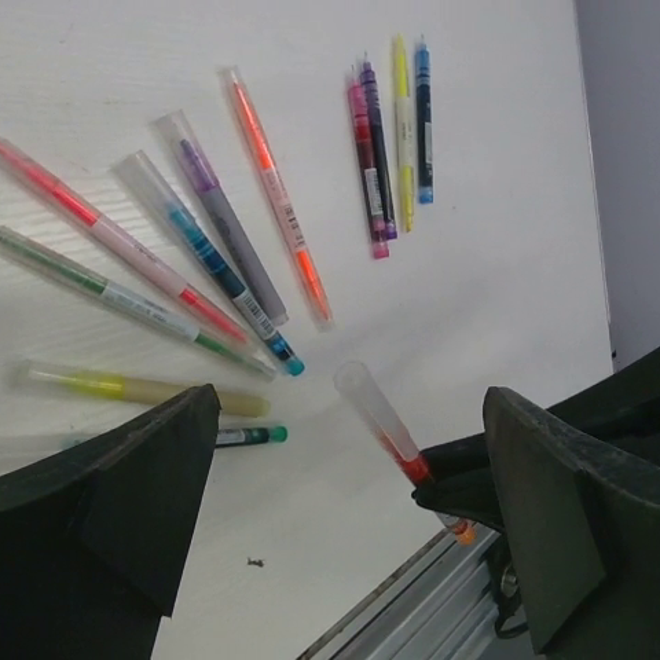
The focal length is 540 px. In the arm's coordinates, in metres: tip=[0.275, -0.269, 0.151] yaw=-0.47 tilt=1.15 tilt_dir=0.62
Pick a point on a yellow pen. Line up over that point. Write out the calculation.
Yellow pen: at (402, 76)
Spot straight below the gripper: (146, 385)
Error right in the picture ≈ 0.173 m
Error up in the picture ≈ 0.210 m
Picture right, in the arm's axes = (cos(yaw), sin(yaw)) = (cos(-0.47), sin(-0.47)) = (0.892, -0.453)
Picture up, in the arm's axes = (-sin(yaw), cos(yaw)) = (0.453, 0.892)
Move = error right * picture right + error up * picture up = 0.173 * (0.892, -0.453) + 0.210 * (0.453, 0.892) = (0.249, 0.109) m
Goal = tip + move = (0.275, -0.269) + (0.249, 0.109) = (0.524, -0.160) m
Distance to move = sqrt(0.249^2 + 0.109^2) = 0.272 m
Lined up before moving (within 0.02 m)? 0.272 >= 0.02, so no
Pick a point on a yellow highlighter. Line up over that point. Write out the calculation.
Yellow highlighter: at (96, 384)
Spot straight below the gripper: (146, 385)
Error right in the picture ≈ -0.022 m
Error up in the picture ≈ 0.001 m
Picture right, in the arm's axes = (cos(yaw), sin(yaw)) = (cos(-0.47), sin(-0.47)) = (0.892, -0.453)
Picture up, in the arm's axes = (-sin(yaw), cos(yaw)) = (0.453, 0.892)
Move = error right * picture right + error up * picture up = -0.022 * (0.892, -0.453) + 0.001 * (0.453, 0.892) = (-0.019, 0.011) m
Goal = tip + move = (0.275, -0.269) + (-0.019, 0.011) = (0.256, -0.258) m
Distance to move = sqrt((-0.019)^2 + 0.011^2) = 0.022 m
Lined up before moving (within 0.02 m)? 0.022 >= 0.02, so no
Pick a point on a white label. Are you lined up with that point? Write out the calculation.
White label: at (117, 296)
Spot straight below the gripper: (146, 385)
Error right in the picture ≈ -0.014 m
Error up in the picture ≈ 0.039 m
Picture right, in the arm's axes = (cos(yaw), sin(yaw)) = (cos(-0.47), sin(-0.47)) = (0.892, -0.453)
Picture up, in the arm's axes = (-sin(yaw), cos(yaw)) = (0.453, 0.892)
Move = error right * picture right + error up * picture up = -0.014 * (0.892, -0.453) + 0.039 * (0.453, 0.892) = (0.005, 0.041) m
Goal = tip + move = (0.275, -0.269) + (0.005, 0.041) = (0.280, -0.228) m
Distance to move = sqrt(0.005^2 + 0.041^2) = 0.041 m
Lined up (within 0.02 m)? 0.041 >= 0.02, so no
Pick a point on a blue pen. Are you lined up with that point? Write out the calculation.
Blue pen: at (136, 171)
Spot straight below the gripper: (146, 385)
Error right in the picture ≈ -0.006 m
Error up in the picture ≈ 0.098 m
Picture right, in the arm's axes = (cos(yaw), sin(yaw)) = (cos(-0.47), sin(-0.47)) = (0.892, -0.453)
Picture up, in the arm's axes = (-sin(yaw), cos(yaw)) = (0.453, 0.892)
Move = error right * picture right + error up * picture up = -0.006 * (0.892, -0.453) + 0.098 * (0.453, 0.892) = (0.039, 0.090) m
Goal = tip + move = (0.275, -0.269) + (0.039, 0.090) = (0.314, -0.179) m
Distance to move = sqrt(0.039^2 + 0.090^2) = 0.098 m
Lined up (within 0.02 m)? 0.098 >= 0.02, so no
